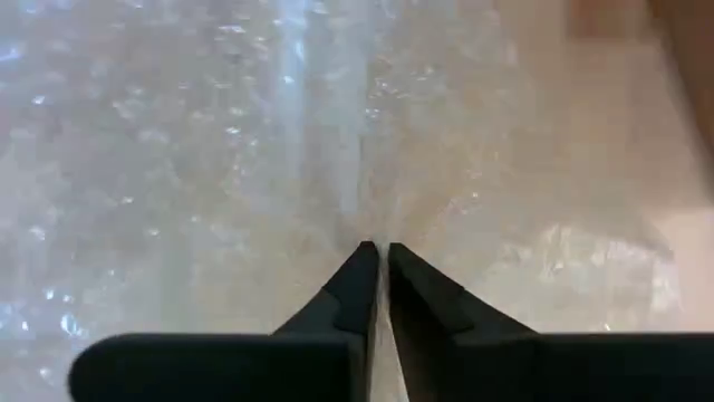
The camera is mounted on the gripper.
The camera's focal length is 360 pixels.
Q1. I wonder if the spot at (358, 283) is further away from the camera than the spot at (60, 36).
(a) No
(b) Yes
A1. (a)

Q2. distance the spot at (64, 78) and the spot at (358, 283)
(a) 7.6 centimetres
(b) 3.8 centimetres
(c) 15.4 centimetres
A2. (c)

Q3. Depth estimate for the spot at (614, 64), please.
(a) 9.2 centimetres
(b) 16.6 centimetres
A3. (b)

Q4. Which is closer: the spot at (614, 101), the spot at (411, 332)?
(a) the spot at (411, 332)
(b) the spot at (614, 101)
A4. (a)

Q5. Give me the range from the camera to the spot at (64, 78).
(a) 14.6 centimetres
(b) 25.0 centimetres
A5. (a)

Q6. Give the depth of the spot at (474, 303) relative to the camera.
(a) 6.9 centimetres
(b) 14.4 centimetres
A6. (a)

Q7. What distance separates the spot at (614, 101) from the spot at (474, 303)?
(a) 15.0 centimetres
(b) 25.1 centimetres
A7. (a)

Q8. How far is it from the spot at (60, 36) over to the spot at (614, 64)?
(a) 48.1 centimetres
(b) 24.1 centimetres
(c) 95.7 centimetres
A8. (b)

